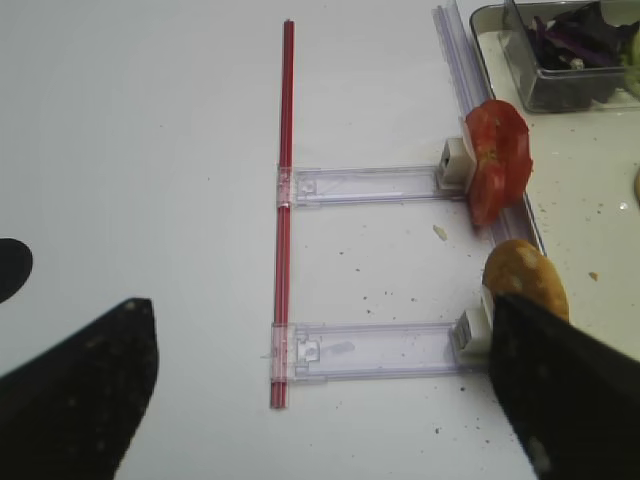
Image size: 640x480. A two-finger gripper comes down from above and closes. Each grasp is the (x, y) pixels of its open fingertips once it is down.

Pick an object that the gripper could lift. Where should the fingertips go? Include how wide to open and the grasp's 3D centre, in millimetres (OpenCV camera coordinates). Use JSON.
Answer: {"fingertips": [[424, 161], [541, 172]], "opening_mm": 85, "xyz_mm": [121, -38, 371]}

